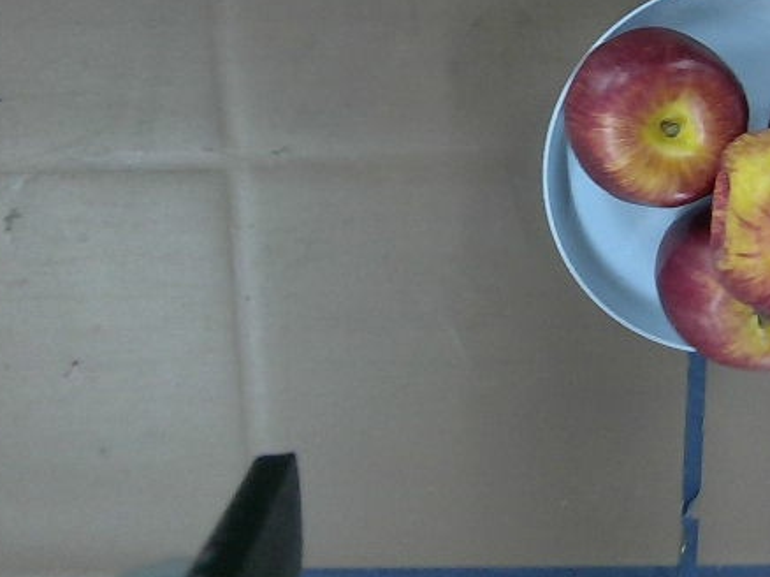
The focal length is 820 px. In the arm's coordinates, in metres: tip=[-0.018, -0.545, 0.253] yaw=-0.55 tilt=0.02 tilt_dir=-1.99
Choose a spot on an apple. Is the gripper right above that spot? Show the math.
Apple: pixel (658, 108)
Spot straight below the gripper: (509, 226)
Offset right in the image ≈ 0.060 m
Offset up in the image ≈ 0.061 m
Image right, in the arm's axes = (cos(yaw), sin(yaw)) = (cos(-0.55), sin(-0.55)) = (0.853, -0.523)
Image up, in the arm's axes = (-sin(yaw), cos(yaw)) = (0.523, 0.853)
Move = offset right * image right + offset up * image up = 0.060 * (0.853, -0.523) + 0.061 * (0.523, 0.853) = (0.083, 0.021) m
New position = tip + move = (-0.018, -0.545) + (0.083, 0.021) = (0.065, -0.524) m
Distance to move = sqrt(0.083^2 + 0.021^2) = 0.086 m
Lined up (within 0.02 m)? 0.086 >= 0.02, so no
